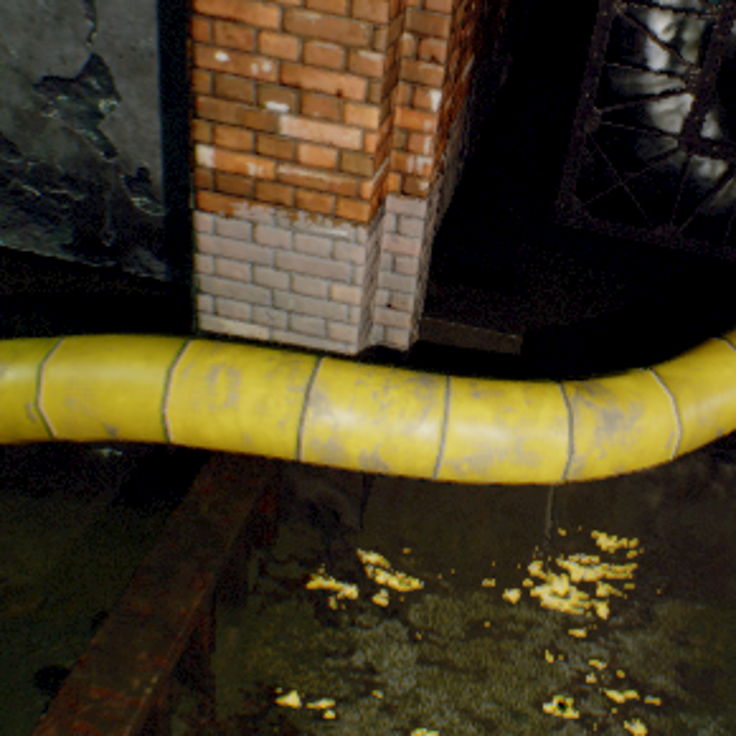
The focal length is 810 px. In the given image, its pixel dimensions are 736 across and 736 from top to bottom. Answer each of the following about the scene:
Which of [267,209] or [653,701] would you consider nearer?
[267,209]

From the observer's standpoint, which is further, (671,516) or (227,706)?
(671,516)

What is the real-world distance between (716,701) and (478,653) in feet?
3.21

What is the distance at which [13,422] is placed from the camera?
3.50m

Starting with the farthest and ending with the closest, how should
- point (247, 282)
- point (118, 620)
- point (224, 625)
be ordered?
point (224, 625)
point (247, 282)
point (118, 620)

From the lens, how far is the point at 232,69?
110 inches

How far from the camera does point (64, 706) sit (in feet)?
8.87

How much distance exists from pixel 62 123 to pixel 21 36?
0.41 metres

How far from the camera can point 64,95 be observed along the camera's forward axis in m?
3.86

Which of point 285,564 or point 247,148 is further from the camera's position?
point 285,564

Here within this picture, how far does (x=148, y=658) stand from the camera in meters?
2.81

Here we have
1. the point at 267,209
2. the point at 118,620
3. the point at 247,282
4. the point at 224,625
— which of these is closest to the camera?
the point at 118,620

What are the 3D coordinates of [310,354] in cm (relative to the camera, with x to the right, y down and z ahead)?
(-20, -8, 332)

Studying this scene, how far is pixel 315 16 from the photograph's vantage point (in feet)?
8.50

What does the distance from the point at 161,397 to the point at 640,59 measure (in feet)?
9.48

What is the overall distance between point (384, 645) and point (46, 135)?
272 centimetres

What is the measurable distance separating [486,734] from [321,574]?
3.01 feet

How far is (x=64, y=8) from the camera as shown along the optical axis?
358 cm

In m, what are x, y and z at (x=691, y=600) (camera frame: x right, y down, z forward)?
(1.45, 1.01, 3.63)

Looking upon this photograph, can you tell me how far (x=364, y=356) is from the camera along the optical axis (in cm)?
362

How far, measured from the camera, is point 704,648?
349cm

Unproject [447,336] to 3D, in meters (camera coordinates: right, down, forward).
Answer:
(0.40, -0.17, 3.93)

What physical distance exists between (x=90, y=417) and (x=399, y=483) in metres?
1.36
